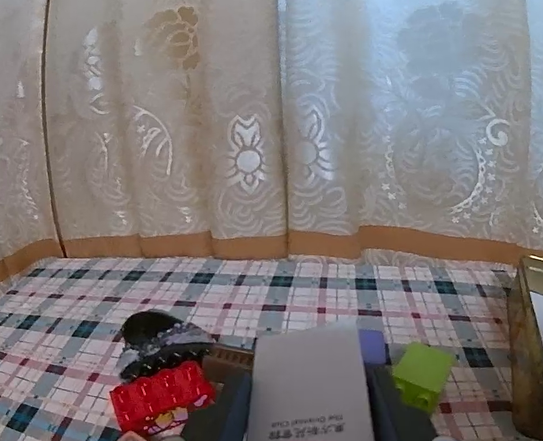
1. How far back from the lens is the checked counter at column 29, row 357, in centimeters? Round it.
24cm
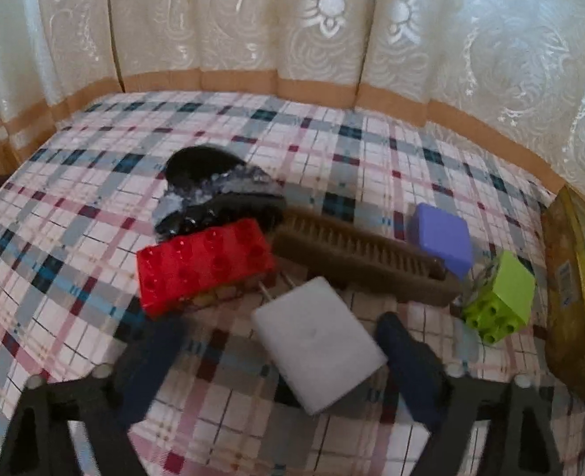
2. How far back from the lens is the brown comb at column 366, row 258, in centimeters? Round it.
12cm
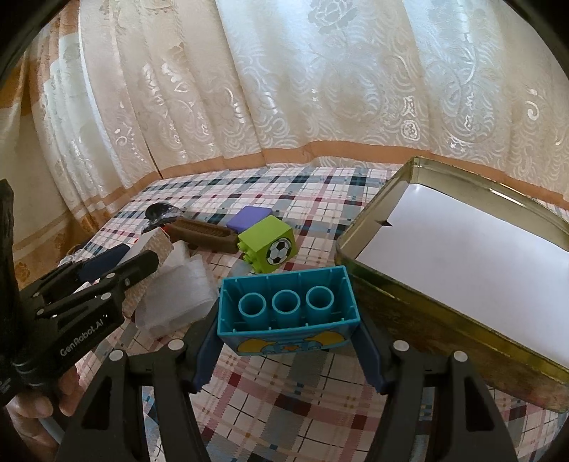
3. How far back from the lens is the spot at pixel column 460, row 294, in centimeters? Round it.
13cm
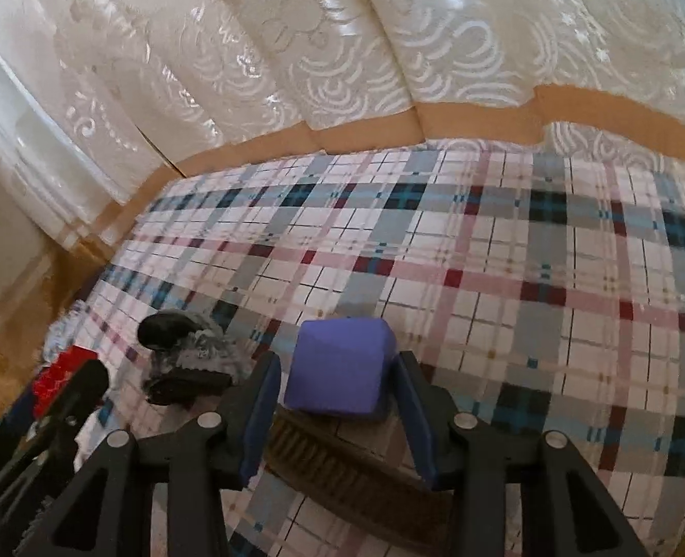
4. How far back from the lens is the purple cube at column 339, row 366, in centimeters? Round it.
11cm
